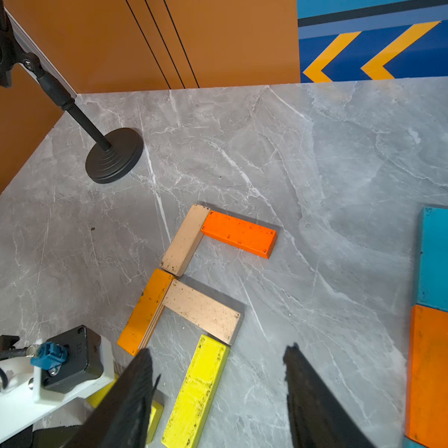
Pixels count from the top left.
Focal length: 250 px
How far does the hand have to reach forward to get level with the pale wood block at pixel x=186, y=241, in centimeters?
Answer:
20.4cm
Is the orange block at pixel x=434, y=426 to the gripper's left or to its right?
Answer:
Right
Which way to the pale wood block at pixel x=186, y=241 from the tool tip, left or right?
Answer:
Left
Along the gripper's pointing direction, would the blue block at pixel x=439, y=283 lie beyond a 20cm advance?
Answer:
Nope
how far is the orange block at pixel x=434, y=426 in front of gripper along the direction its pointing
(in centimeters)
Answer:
3.4cm
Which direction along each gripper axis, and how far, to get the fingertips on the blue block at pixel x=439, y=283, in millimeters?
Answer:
183mm right, then 51mm down, then 103mm forward
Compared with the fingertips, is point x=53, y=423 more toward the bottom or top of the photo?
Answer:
Bottom
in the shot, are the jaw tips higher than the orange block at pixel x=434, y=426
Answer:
Yep
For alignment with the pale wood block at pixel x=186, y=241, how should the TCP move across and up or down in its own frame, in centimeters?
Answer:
4.3cm left, then 7.5cm down
